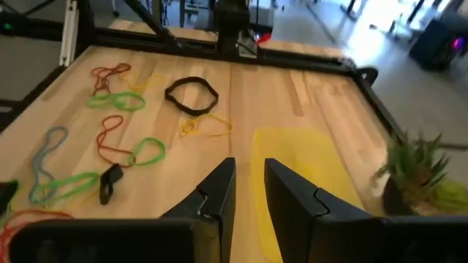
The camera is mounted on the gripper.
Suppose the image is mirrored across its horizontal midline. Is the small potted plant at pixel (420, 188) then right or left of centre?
Right.
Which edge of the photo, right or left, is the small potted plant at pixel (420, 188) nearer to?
Right.
